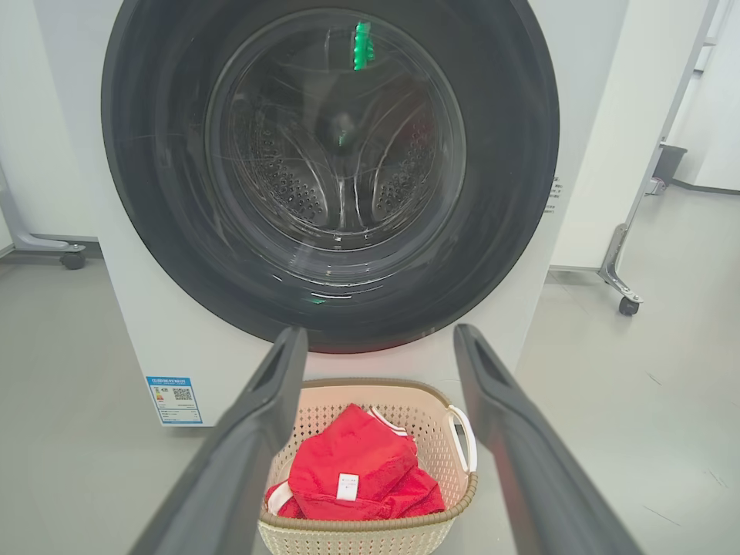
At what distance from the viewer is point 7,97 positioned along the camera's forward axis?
980 millimetres

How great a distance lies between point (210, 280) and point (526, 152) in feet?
1.369

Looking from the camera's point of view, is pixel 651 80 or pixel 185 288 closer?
pixel 185 288

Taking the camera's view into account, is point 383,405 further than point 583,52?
Yes

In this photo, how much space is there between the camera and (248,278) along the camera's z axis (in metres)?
0.500

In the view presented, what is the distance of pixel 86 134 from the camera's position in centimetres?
43.0

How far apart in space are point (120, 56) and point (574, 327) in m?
1.265

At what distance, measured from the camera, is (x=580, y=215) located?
1.150 m

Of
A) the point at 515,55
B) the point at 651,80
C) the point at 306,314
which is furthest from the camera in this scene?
the point at 651,80

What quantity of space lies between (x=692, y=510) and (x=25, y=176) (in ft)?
6.088

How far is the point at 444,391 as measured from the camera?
62.7 centimetres

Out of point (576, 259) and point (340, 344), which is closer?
point (340, 344)

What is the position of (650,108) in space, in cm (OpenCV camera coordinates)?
(76.4, -46.2, 100.2)

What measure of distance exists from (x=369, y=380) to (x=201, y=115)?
433 millimetres

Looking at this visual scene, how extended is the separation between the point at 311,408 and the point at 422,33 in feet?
1.693

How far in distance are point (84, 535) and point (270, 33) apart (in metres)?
0.638

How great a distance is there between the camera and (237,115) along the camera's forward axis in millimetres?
456

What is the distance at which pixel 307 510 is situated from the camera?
0.460 m

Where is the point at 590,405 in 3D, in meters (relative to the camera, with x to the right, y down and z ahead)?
(0.549, 0.319, 0.896)

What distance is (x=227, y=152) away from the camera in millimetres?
468

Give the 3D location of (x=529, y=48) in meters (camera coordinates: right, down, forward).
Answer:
(0.157, -0.223, 0.367)

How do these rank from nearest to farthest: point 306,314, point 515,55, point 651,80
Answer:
1. point 515,55
2. point 306,314
3. point 651,80

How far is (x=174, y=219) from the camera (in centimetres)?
46.0
